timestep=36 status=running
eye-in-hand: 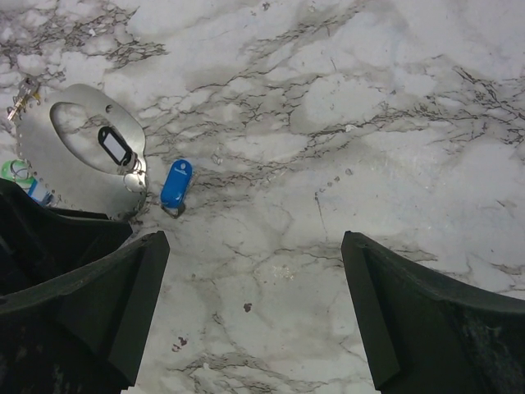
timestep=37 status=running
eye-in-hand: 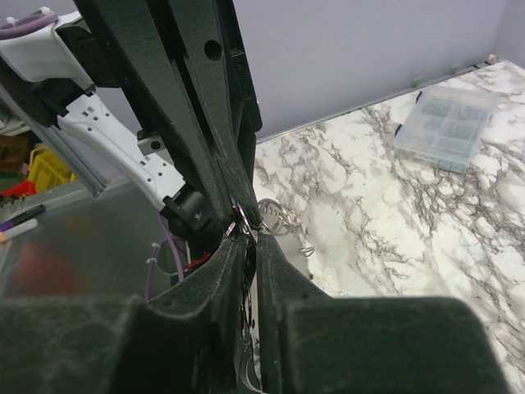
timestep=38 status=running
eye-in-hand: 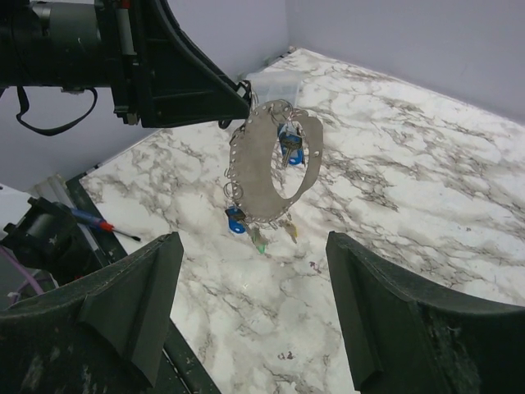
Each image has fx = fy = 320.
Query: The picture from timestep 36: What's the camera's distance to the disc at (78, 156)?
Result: about 339 millimeters
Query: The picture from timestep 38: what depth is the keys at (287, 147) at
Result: about 286 millimeters
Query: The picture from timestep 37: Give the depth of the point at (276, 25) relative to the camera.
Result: about 639 millimeters
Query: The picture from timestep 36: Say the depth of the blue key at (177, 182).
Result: about 308 millimeters
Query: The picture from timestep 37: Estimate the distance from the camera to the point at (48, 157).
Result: about 2112 millimeters
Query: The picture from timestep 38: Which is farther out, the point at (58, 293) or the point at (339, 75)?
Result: the point at (339, 75)
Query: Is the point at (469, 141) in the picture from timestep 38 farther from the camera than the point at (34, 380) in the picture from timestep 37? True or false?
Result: true
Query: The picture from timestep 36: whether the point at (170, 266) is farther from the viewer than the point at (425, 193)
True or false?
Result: true
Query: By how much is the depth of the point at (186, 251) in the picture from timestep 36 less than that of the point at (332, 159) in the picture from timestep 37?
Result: 363 millimeters
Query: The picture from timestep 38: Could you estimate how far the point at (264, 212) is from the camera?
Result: about 290 millimeters
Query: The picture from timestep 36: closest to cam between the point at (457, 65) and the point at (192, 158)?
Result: the point at (457, 65)
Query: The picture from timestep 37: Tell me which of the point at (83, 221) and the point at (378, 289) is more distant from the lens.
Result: the point at (83, 221)
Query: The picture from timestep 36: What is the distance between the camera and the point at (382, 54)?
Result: about 267 millimeters
